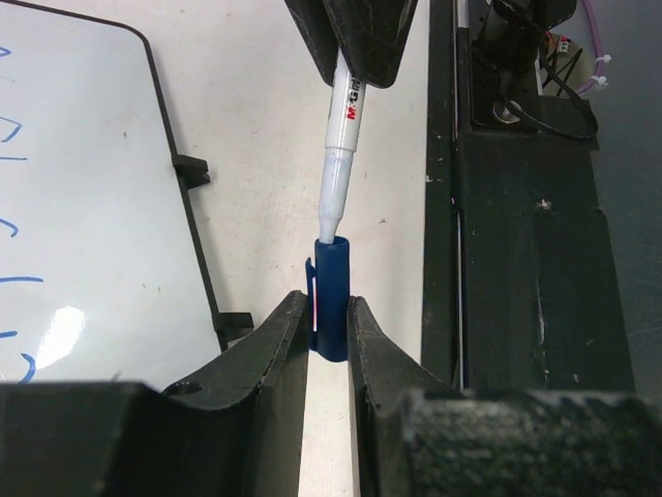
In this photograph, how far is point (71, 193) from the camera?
0.328 meters

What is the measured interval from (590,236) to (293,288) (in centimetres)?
26.6

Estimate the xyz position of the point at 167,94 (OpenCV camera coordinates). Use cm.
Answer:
(-16.6, -15.6, 45.8)

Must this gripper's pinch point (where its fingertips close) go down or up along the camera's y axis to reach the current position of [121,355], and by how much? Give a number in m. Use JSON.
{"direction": "down", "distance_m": 0.049}

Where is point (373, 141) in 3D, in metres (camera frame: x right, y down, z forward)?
(0.042, -0.104, 0.436)

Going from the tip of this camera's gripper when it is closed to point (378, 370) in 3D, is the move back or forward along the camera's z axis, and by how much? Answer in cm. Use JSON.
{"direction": "back", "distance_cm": 6.6}

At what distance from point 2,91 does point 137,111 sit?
0.315 ft

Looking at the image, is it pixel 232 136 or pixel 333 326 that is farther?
pixel 232 136

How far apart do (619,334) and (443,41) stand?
0.348 metres

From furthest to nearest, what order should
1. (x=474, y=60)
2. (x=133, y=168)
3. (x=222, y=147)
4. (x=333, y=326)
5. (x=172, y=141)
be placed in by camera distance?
(x=474, y=60) > (x=222, y=147) > (x=172, y=141) > (x=133, y=168) > (x=333, y=326)

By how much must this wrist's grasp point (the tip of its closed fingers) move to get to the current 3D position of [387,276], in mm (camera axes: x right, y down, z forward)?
(49, 5, 229)

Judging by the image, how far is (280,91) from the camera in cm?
46.1

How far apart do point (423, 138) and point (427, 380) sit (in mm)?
388

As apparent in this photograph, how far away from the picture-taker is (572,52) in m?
0.486

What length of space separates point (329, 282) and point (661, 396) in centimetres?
33.8

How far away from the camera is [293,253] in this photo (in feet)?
1.268

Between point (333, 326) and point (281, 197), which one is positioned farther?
point (281, 197)

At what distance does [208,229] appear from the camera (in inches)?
15.57

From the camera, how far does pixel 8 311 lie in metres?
0.268

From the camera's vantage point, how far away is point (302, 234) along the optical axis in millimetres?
394

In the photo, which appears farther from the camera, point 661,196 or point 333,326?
point 661,196

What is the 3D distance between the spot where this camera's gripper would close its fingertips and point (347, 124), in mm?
58

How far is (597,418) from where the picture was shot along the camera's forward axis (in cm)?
3.2

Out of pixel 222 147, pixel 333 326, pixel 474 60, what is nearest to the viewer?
pixel 333 326

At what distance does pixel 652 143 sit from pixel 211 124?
1.435 ft

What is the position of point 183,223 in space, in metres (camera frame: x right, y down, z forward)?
(-0.116, -0.020, 0.357)

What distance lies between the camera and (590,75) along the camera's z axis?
47.1 centimetres
